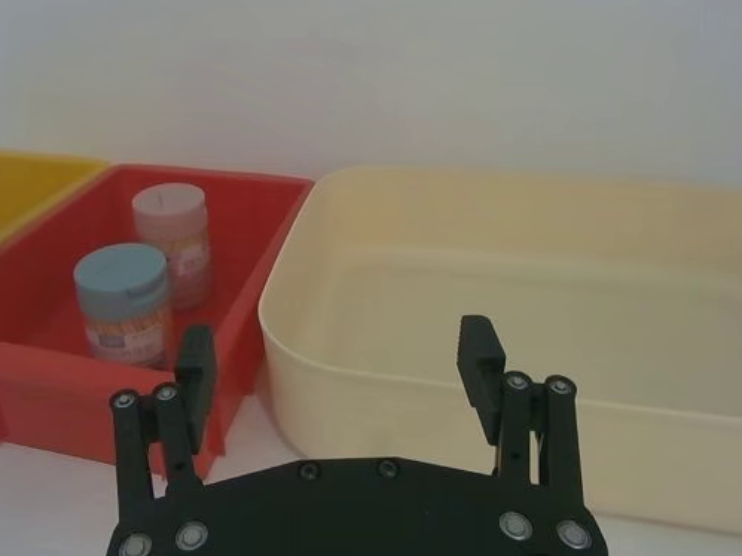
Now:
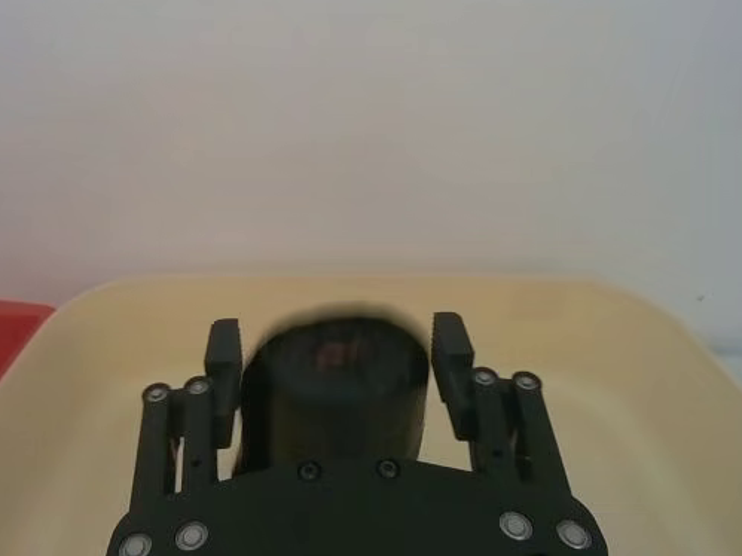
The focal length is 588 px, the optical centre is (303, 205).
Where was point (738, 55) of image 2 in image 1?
out of view
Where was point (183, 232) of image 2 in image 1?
[400, 141]
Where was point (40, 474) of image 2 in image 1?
[310, 292]
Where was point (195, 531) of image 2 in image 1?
on the gripper
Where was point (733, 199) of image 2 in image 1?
out of view
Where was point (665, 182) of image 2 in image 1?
out of view
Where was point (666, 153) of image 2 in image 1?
out of view
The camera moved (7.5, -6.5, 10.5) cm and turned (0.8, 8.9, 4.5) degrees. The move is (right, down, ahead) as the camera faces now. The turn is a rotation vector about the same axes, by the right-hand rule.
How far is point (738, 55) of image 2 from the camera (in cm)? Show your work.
In image 1: out of view, so can't triangulate
Depth by eye: about 29.2 cm
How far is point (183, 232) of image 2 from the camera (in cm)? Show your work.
In image 1: (400, 141)
Lens distortion: small
With the camera's turn undone = (400, 141) rotated by (-0.8, -8.9, -4.5) degrees = (303, 146)
Parallax in x = 303 - 183 = 120 px
Pixels from centre = 303 - 303 = 0 px
Depth = (focal length * move right - pixels from centre * move ahead) / parallax = (588 * 7.5 - 0 * 10.5) / 120 = (4410 - 0) / 120 = 4410 / 120 = 36.8 cm
